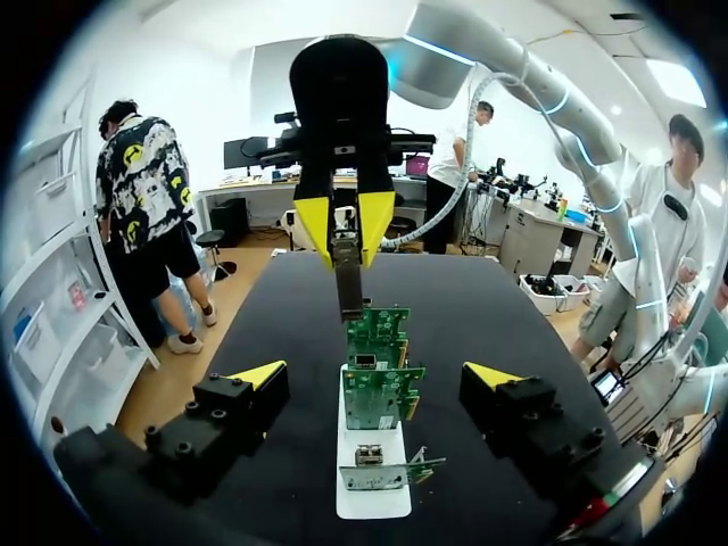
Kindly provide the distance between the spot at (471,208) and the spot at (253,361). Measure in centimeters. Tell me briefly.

Roughly 263.4 cm.

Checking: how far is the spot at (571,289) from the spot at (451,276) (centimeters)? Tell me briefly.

Approximately 198.0 cm.

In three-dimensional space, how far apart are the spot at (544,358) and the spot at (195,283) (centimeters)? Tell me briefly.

Around 169.1 cm, point to point.

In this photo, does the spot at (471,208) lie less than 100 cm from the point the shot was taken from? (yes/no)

No.

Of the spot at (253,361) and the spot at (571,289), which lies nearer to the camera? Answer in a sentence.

The spot at (253,361) is nearer.

